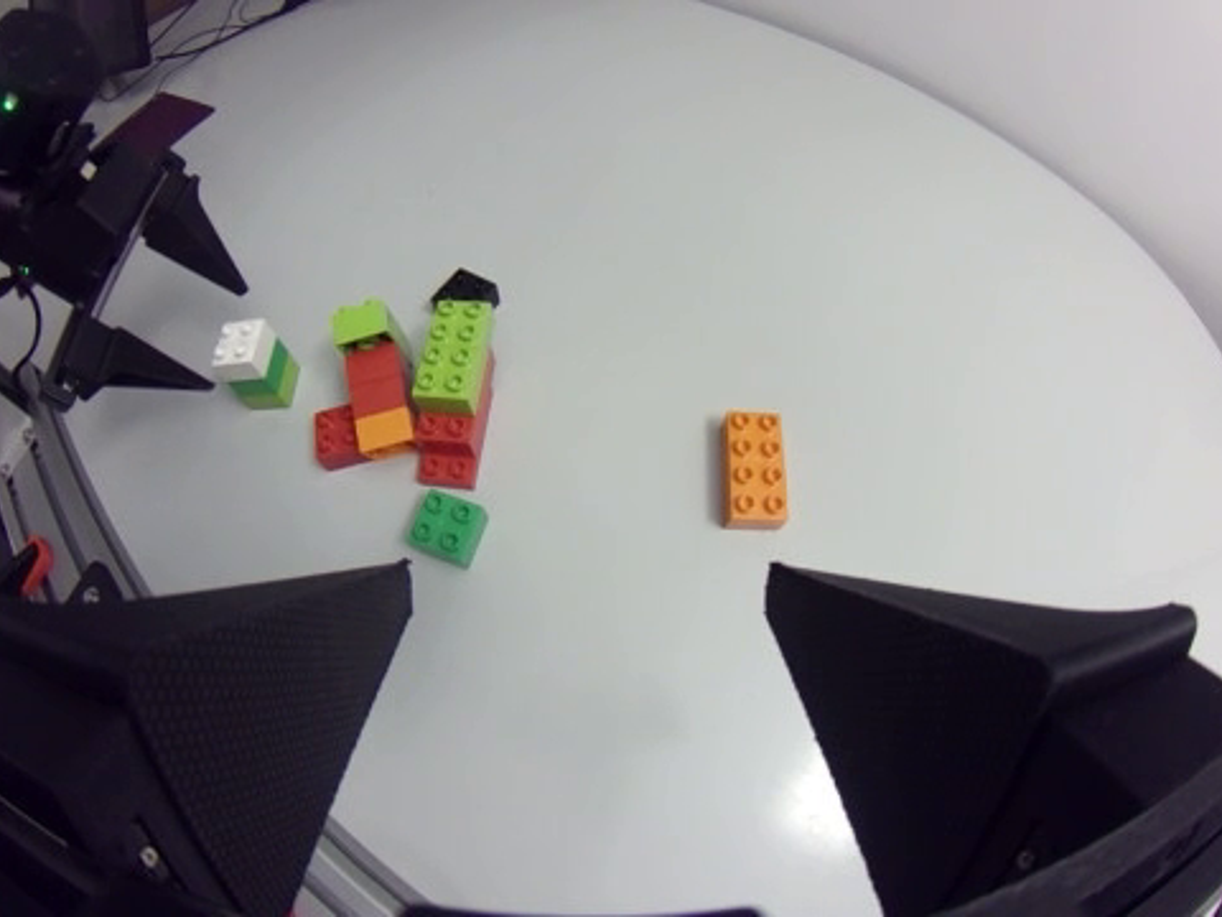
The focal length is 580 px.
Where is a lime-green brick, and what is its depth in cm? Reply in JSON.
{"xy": [360, 322], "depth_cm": 29.1}
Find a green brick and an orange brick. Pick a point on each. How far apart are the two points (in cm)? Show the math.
Green brick: at (451, 520), depth ≈ 28.7 cm
Orange brick: at (757, 469), depth ≈ 29.9 cm
Offset across the image ≈ 16.1 cm
Depth offset = 29.9 − 28.7 = 1.2 cm
Total distance = √(offset across the image² + depth offset²) = √(16.1² + 1.2²) = 16.1 cm
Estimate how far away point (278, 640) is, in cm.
6.5
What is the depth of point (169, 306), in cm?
38.7
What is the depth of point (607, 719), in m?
0.260
